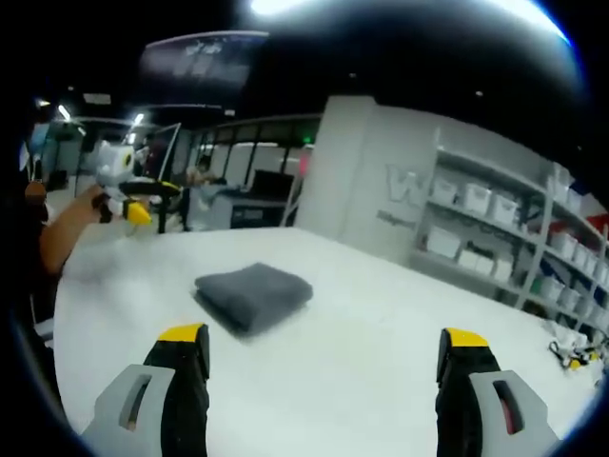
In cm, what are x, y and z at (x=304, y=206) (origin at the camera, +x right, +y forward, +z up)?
(-20.0, 290.2, 45.5)

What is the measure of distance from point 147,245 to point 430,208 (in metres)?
2.685

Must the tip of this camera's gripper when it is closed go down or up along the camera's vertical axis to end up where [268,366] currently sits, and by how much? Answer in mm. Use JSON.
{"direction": "down", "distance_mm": 127}

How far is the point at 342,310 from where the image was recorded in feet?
1.454

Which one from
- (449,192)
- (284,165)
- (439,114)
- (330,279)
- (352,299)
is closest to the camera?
(352,299)

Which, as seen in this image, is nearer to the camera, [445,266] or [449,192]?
[449,192]

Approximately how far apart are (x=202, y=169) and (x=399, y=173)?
2.925 metres

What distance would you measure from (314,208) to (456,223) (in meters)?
1.942

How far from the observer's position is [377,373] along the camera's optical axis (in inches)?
10.33

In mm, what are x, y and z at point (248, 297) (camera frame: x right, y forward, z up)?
(-116, 317, -101)

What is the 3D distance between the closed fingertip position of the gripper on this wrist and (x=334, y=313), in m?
0.318

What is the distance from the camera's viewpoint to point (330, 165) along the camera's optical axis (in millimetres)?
2679

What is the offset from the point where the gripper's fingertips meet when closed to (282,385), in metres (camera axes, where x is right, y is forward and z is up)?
(-0.058, 0.084, -0.139)

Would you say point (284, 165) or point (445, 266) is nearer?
point (445, 266)

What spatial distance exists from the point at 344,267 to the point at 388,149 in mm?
2328

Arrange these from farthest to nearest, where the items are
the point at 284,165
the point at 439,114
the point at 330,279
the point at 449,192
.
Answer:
the point at 284,165
the point at 439,114
the point at 449,192
the point at 330,279

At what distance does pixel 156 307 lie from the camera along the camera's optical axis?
10.17 inches

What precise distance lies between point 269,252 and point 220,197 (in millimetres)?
1837

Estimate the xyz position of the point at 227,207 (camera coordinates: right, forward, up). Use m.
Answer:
(-1.033, 2.143, 0.351)

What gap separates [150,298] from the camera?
0.886 ft

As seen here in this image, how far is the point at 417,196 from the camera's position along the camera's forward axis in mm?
2353

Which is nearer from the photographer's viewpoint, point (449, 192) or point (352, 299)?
point (352, 299)

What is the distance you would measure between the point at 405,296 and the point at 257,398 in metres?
0.555

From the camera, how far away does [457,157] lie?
1.614m

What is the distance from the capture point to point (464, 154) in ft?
4.926

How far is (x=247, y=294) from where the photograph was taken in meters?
0.326

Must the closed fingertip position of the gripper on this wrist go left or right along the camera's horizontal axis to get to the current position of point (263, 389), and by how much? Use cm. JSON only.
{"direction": "left", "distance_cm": 8.1}
